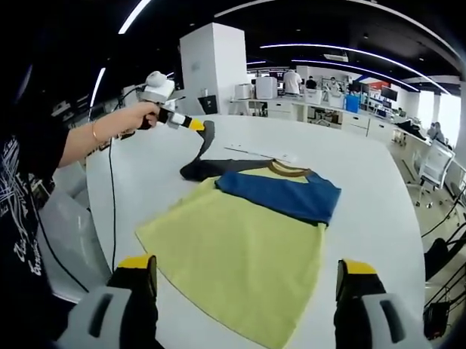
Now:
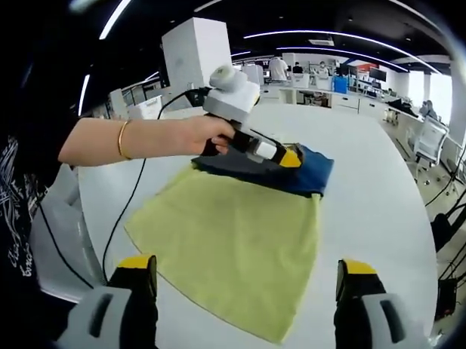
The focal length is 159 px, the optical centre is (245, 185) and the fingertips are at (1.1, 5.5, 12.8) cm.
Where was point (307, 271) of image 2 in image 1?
[309, 292]
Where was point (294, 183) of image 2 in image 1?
[302, 211]
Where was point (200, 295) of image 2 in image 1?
[212, 308]
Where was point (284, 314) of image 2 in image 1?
[285, 327]
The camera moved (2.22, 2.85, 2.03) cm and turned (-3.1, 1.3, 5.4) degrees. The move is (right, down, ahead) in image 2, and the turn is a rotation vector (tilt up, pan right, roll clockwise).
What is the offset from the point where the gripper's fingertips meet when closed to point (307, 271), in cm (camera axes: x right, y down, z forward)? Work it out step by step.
In image 1: (309, 292)
Lens distortion: too large to triangulate
Depth by eye ≈ 17.1 cm
Right of the camera ≈ 8.0 cm
Down from the camera ≈ 11.0 cm
Offset = (right, down, depth) − fingertips = (8.0, 11.0, 17.1) − (1.1, 5.5, 12.8) = (6.9, 5.5, 4.3) cm
Is that point where the fingertips would close? no
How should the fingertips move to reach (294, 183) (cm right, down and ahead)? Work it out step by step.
In image 1: (302, 211)
Lens distortion: too large to triangulate
Depth by eye ≈ 29.9 cm
Right of the camera ≈ 9.6 cm
Down from the camera ≈ -0.4 cm
Offset = (right, down, depth) − fingertips = (9.6, -0.4, 29.9) − (1.1, 5.5, 12.8) = (8.5, -5.9, 17.1) cm
Is that point where the fingertips would close? no
